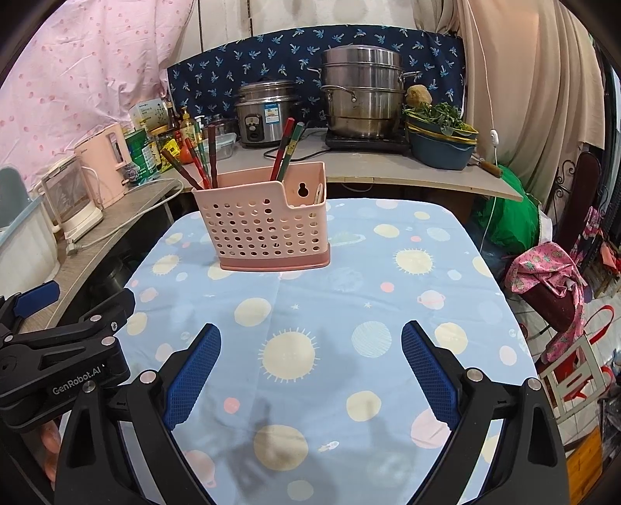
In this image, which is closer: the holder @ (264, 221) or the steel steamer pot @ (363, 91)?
holder
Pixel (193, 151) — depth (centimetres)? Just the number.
31.5
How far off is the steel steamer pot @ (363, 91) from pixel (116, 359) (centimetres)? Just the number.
78.2
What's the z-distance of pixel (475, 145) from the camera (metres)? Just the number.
0.544
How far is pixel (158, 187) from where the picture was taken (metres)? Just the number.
0.578
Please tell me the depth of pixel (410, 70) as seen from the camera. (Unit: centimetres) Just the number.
75.2
